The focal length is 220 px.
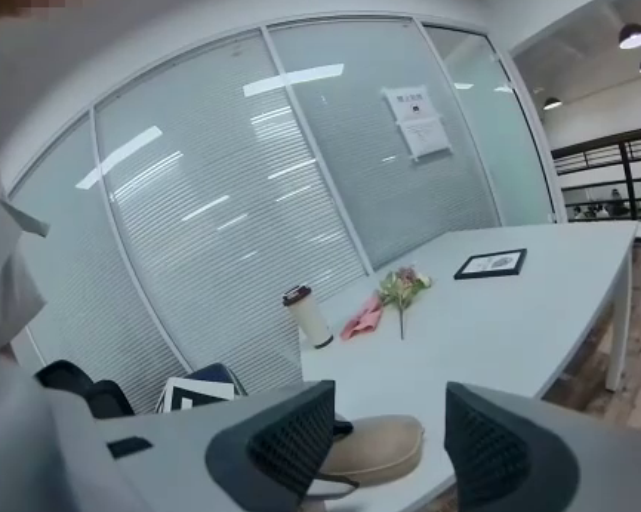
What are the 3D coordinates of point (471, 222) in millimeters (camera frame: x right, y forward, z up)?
(987, 1262, 244)

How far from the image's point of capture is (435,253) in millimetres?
937

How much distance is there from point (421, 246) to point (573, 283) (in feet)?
3.102

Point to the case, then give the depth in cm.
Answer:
(373,452), 20.6 cm

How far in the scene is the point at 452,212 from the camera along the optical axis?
1242 mm

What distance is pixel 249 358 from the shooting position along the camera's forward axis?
112.0cm

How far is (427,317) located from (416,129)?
47.62 inches

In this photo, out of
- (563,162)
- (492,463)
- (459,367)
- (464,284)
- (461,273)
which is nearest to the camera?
(492,463)

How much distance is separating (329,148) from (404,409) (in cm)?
119.0

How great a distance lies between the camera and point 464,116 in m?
1.227

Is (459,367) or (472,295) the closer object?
(459,367)

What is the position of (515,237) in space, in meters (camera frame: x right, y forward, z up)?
(0.707, 0.622, 0.084)

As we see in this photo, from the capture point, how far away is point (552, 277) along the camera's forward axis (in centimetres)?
32.6

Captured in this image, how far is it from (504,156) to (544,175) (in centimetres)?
63.7

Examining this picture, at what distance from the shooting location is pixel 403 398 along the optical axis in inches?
12.02

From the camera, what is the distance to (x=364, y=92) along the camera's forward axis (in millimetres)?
1161

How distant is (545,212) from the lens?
137.5 cm

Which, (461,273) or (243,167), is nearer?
(461,273)
